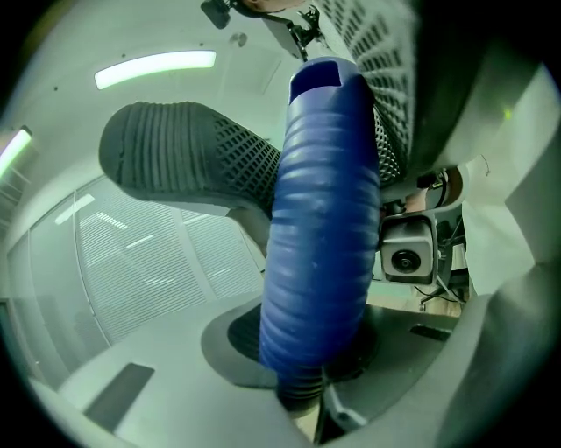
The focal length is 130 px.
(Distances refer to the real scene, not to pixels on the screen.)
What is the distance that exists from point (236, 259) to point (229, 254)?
0.09 metres

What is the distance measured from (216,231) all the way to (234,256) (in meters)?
0.32

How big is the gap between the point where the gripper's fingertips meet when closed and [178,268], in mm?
1363

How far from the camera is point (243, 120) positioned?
5.661 ft

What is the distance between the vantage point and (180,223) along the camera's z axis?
1095 mm

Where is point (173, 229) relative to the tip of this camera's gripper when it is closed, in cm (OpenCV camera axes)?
(-104.8, -2.0, 94.7)

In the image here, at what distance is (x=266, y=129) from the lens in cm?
183.8

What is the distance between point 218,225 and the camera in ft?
4.15

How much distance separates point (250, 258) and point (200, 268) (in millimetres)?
499

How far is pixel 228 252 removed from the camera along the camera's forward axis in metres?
1.25

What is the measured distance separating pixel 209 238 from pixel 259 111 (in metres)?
2.04

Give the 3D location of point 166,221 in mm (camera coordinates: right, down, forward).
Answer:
(-1120, -43, 1040)

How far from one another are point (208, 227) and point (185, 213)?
0.884 feet

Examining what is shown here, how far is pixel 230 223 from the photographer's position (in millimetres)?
1323

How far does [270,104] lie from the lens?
1.65 metres

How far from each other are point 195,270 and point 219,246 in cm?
32.6

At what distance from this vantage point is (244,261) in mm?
1299

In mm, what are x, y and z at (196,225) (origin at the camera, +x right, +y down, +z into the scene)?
(-846, -9, 1167)

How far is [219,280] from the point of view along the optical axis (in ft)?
3.77

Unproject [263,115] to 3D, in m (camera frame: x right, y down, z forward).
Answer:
(-0.312, -1.767, 1.743)
